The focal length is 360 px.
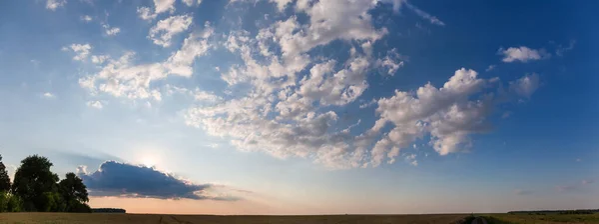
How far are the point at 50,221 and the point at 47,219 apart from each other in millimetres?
4471

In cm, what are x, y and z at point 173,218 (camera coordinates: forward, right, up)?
(5894, -2056, -1731)

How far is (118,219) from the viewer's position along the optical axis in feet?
169

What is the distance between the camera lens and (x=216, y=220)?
60500mm

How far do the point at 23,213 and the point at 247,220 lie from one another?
35.7 meters

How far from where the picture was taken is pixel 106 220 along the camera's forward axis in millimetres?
49281

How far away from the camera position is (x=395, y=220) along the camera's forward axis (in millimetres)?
77562

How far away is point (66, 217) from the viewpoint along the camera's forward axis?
51.2 m

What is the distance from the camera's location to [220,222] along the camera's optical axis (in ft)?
186

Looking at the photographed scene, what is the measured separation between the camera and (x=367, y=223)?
67000 mm

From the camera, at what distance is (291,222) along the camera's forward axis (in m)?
56.7

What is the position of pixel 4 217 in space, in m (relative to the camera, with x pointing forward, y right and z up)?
(47.84, -38.98, -13.92)

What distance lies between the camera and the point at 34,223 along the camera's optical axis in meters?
39.9

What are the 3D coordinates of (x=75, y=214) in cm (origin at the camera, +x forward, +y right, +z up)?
(6072, -3759, -1716)
